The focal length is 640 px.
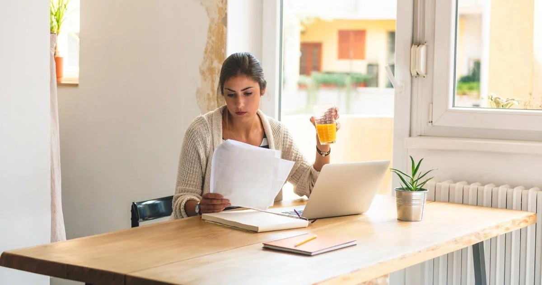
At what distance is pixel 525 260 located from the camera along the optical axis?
7.51ft

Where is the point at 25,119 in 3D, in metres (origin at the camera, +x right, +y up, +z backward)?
(-0.92, 0.09, -2.38)

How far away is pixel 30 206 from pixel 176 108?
3.11ft

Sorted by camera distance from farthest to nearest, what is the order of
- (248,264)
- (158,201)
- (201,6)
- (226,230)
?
(201,6) > (158,201) > (226,230) > (248,264)

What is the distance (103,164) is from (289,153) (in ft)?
4.35

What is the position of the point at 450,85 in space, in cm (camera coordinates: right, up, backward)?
(72, 23, -254)

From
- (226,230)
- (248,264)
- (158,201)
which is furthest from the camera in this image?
(158,201)

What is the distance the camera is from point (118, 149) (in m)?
3.34

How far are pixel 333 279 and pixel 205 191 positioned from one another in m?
1.03

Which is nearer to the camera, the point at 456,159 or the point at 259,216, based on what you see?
the point at 259,216

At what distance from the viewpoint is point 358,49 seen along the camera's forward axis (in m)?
2.87

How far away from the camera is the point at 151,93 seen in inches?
126

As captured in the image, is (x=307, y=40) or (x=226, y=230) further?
(x=307, y=40)

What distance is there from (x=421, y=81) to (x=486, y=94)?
27 cm

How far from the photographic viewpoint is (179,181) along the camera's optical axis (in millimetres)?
2207

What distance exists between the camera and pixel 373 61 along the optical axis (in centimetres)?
282

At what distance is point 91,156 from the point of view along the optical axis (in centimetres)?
344

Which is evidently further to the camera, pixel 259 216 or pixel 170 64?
pixel 170 64

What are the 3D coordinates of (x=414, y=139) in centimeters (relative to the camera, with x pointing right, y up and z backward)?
(57, 1, -255)

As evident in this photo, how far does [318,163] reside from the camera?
2418 mm

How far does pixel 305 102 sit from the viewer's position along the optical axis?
10.1 feet

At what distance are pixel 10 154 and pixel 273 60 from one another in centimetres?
131

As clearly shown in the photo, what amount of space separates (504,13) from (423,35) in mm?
324
